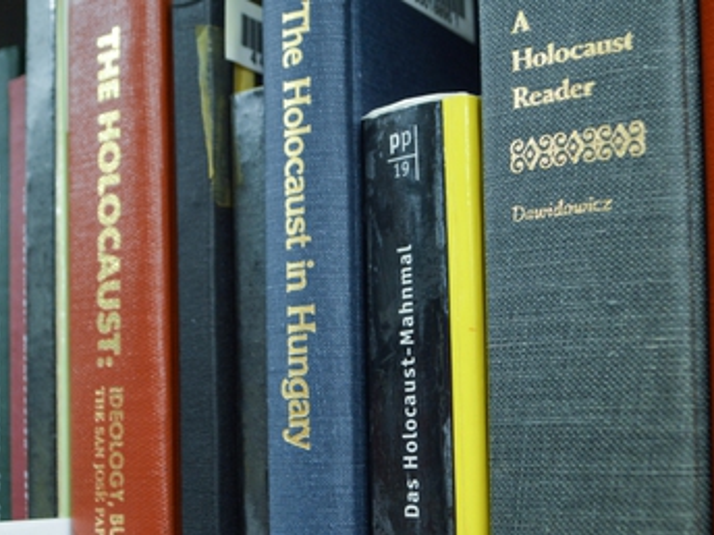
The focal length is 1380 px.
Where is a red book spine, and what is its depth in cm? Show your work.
Location: (19, 297)
Endpoints: (15, 517), (19, 77)
Size in pixels = sqrt((19 - 15)**2 + (517 - 77)**2) = 440 px
True size ~ 13.8 cm
Depth = focal length * true size / size in pixels = 1380 * 13.8 / 440 = 43.3 cm
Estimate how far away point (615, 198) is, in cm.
31.8
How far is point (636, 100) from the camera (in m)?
0.32
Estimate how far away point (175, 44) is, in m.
0.40
